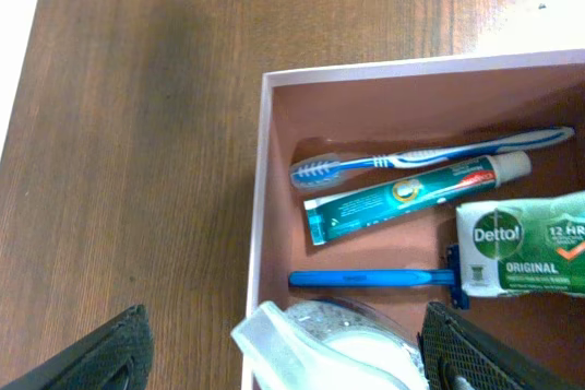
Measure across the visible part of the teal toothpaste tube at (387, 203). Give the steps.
Actual size ≈ 15.2 cm
Edge pixels: (309, 223), (531, 167)
Size in pixels = √((531 − 309)² + (223 − 167)²) = 229 px
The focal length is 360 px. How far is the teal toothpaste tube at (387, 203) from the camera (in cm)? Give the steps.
Depth = focal length × actual size / size in pixels = 360 × 15.2 / 229 = 23.9 cm
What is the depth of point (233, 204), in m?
0.285
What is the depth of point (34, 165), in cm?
34.2
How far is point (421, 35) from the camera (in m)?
0.283
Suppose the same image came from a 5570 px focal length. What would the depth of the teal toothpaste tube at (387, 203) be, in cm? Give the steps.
Depth = focal length × actual size / size in pixels = 5570 × 15.2 / 229 = 369.7 cm
